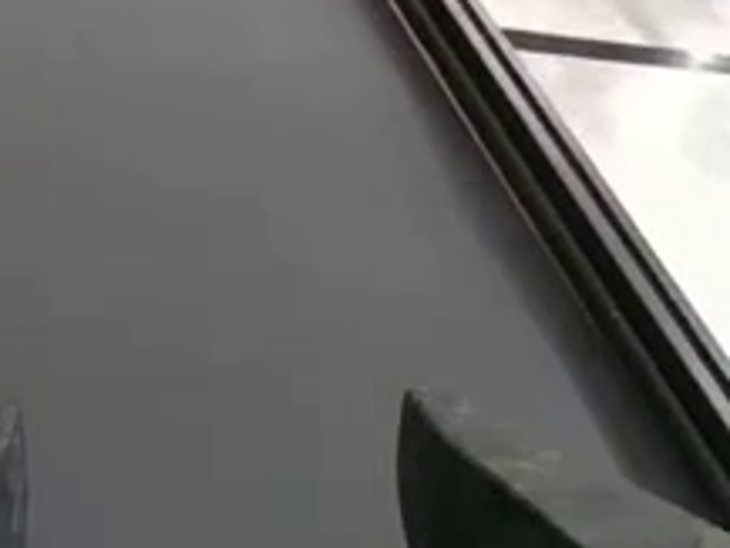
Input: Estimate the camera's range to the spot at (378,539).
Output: 0.273m
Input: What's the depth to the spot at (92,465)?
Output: 0.245m
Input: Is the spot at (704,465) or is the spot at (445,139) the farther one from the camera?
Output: the spot at (445,139)
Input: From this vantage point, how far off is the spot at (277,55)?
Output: 0.391m
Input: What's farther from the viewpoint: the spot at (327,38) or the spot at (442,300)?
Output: the spot at (327,38)
